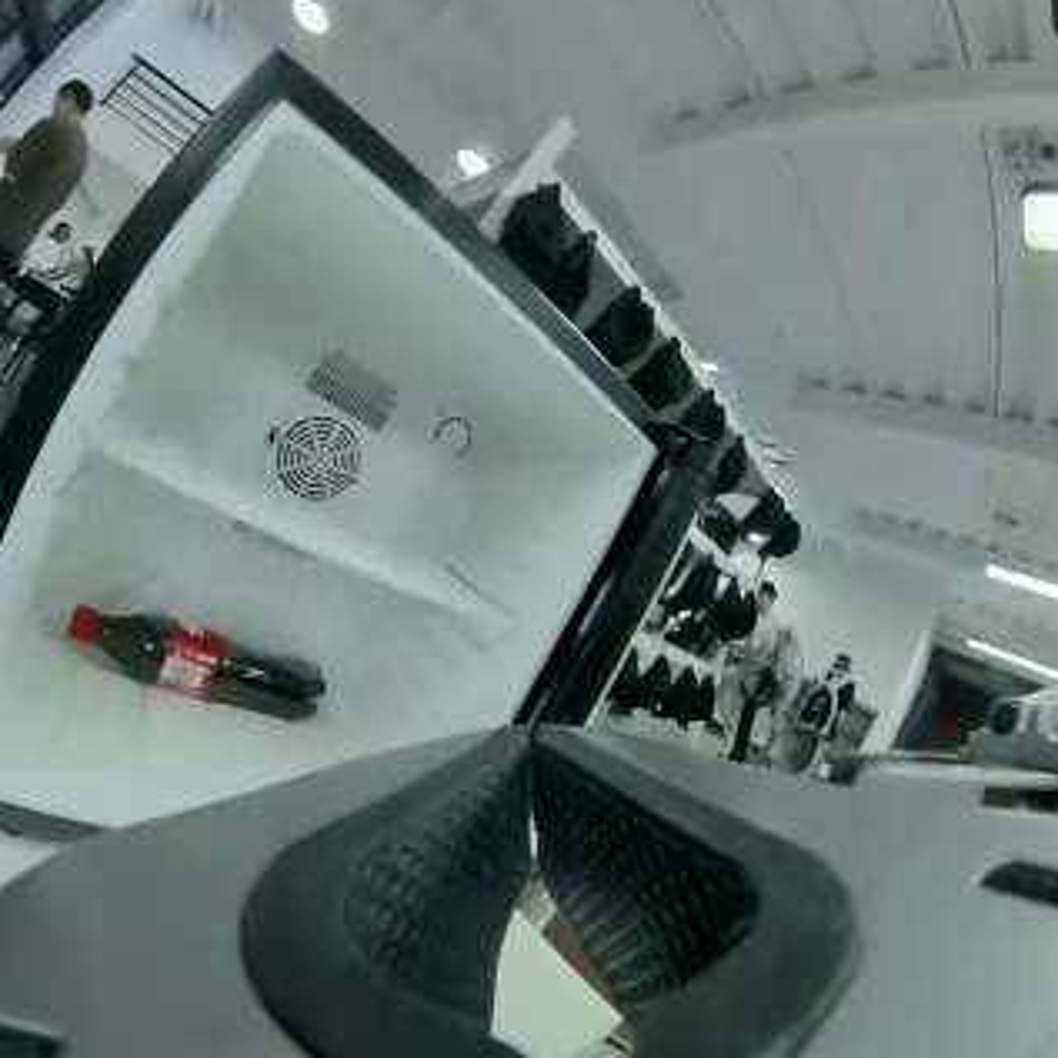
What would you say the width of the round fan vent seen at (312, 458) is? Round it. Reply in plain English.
It's about 8 centimeters across.
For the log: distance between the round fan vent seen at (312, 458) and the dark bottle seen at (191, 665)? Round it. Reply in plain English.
Around 21 centimeters.
